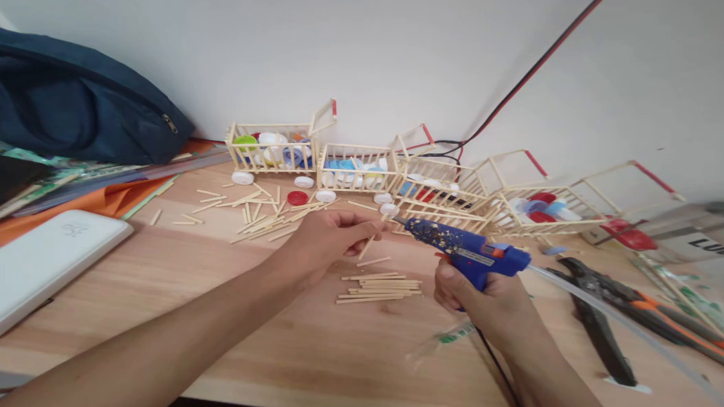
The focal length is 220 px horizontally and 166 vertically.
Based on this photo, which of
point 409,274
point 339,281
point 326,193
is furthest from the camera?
point 326,193

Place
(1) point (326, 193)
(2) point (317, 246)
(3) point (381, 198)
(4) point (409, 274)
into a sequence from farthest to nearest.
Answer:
(3) point (381, 198)
(1) point (326, 193)
(4) point (409, 274)
(2) point (317, 246)

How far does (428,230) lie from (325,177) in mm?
178

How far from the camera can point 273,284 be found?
0.16 meters

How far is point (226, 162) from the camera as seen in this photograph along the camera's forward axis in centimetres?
35.9

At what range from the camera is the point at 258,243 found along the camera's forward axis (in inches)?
10.72

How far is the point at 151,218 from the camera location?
0.844ft

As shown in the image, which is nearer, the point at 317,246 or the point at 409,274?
the point at 317,246

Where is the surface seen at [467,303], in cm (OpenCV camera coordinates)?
(9.1, 11.7, 20.3)

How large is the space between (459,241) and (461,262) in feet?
0.09

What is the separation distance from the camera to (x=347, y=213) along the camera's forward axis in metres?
0.24

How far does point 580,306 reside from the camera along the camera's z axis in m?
0.33

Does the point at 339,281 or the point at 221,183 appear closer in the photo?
the point at 339,281

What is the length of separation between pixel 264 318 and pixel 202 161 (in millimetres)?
337

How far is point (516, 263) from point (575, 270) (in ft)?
0.96

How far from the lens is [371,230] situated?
23.1cm

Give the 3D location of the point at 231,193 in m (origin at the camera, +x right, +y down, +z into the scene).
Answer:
(-0.201, -0.020, 0.316)

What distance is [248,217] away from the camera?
0.964ft

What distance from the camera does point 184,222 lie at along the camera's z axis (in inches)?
10.43

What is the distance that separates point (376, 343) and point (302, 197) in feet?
0.84

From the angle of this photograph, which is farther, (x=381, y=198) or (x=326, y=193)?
(x=381, y=198)

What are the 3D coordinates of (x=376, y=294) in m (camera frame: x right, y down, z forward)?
(0.016, 0.145, 0.265)

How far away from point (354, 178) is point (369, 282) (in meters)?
0.19
